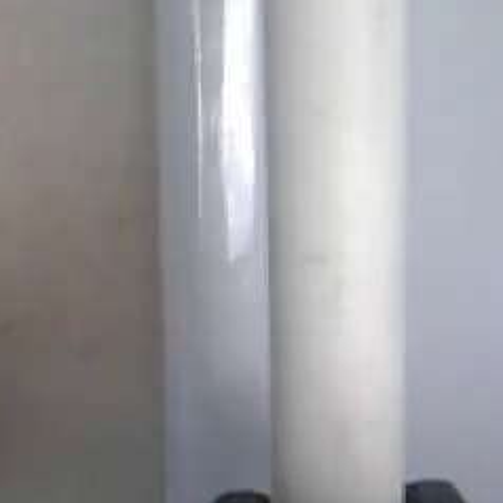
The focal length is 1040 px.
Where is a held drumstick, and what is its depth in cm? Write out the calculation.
Position in the image: (334, 172)
Edge pixels: (272, 319), (405, 318)
Size in the image = √((405 − 272)² + (319 − 318)²) = 133 px
Real size ≈ 1.3 cm
Depth = focal length × real size / size in the image = 1040 × 1.3 / 133 = 10.2 cm
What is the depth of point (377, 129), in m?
0.095
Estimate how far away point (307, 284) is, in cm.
9.7
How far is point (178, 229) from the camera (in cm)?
16.8
